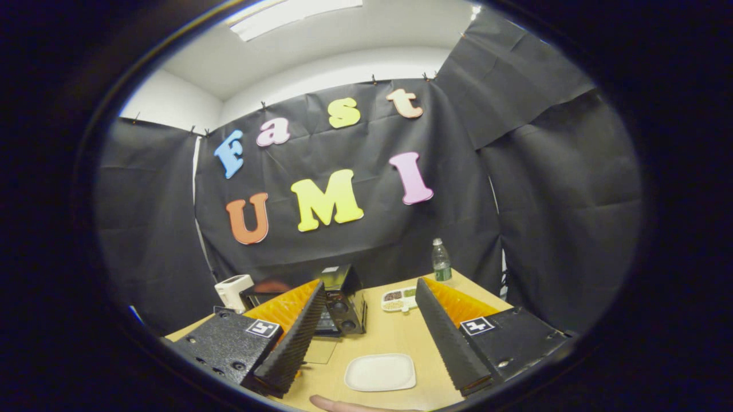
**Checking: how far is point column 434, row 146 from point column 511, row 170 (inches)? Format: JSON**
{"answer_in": 18.2}

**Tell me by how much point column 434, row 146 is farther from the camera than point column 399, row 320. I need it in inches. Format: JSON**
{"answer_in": 19.0}

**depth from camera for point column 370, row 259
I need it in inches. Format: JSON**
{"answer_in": 34.9}

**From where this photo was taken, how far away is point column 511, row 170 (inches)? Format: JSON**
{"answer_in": 25.7}

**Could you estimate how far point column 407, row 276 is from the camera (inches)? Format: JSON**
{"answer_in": 34.1}

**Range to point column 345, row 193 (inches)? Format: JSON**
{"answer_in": 37.4}

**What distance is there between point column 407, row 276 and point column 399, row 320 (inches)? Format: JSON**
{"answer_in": 16.5}

